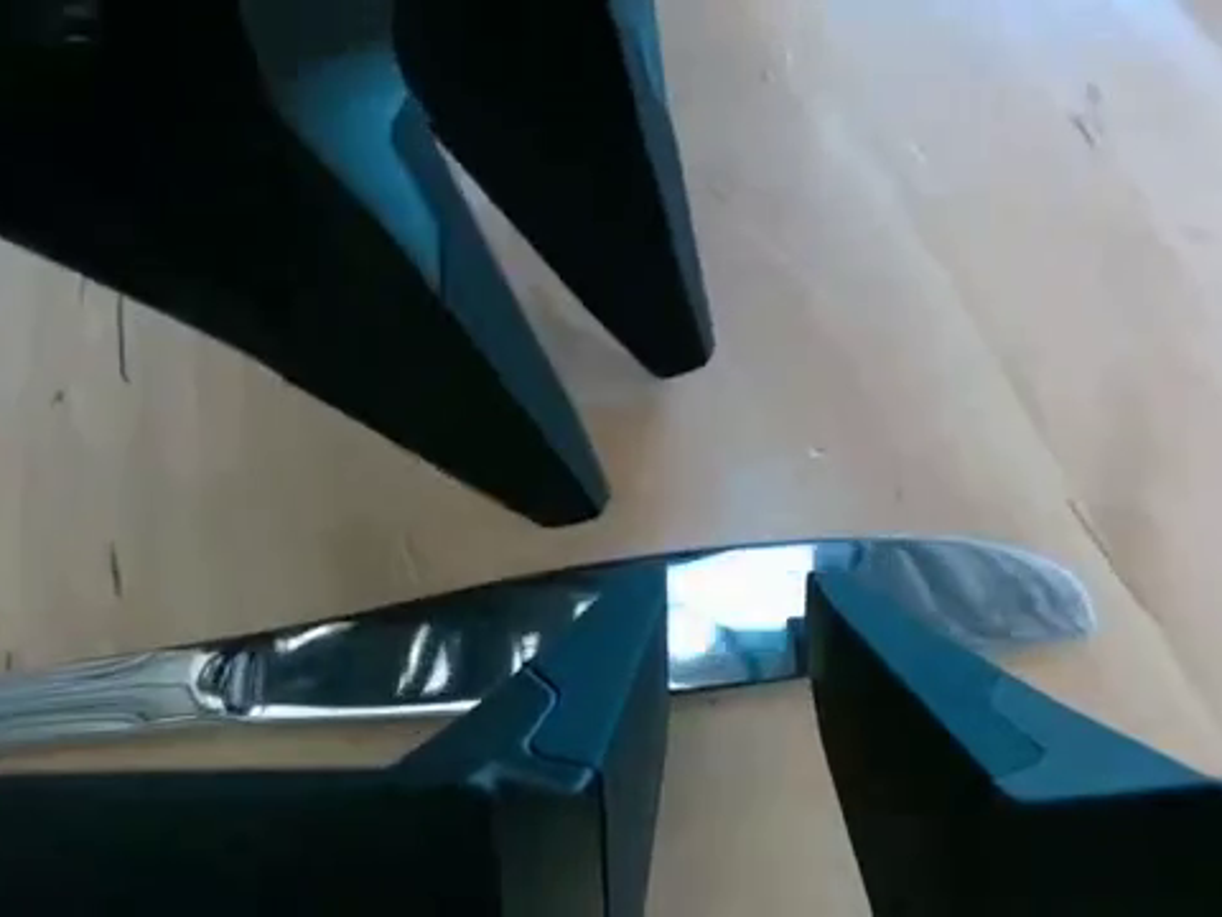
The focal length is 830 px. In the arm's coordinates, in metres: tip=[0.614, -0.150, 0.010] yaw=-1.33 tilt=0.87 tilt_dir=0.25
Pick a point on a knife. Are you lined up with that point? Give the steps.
Knife: pixel (726, 612)
Spot straight below the gripper: (741, 625)
Offset right in the image ~ -0.002 m
Offset up in the image ~ 0.001 m
Image right, in the arm's axes = (cos(yaw), sin(yaw)) = (cos(-1.33), sin(-1.33)) = (0.238, -0.971)
Image up, in the arm's axes = (-sin(yaw), cos(yaw)) = (0.971, 0.238)
Move = offset right * image right + offset up * image up = -0.002 * (0.238, -0.971) + 0.001 * (0.971, 0.238) = (0.000, 0.002) m
Target = tip + move = (0.614, -0.150) + (0.000, 0.002) = (0.614, -0.148) m
Distance to move = sqrt(0.000**2 + 0.002**2) = 0.002 m
Lined up (within 0.02 m)? 0.002 < 0.02, so yes
